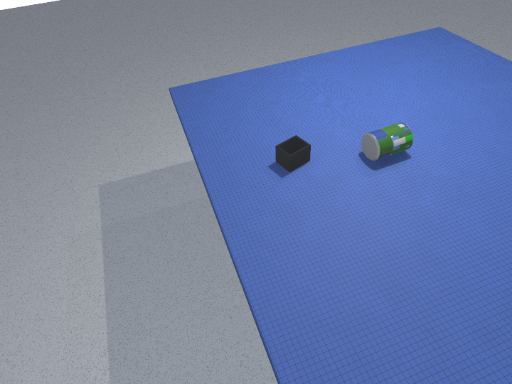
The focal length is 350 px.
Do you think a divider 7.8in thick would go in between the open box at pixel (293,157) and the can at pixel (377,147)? No
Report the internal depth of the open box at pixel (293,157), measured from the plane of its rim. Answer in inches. Roughly 1.9in
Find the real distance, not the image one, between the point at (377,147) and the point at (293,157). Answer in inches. Roughly 8.3in
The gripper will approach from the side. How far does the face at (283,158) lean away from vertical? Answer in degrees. Roughly 0°
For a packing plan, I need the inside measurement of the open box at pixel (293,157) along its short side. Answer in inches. Roughly 1.8in
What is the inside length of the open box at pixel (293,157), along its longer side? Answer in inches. Roughly 2.4in
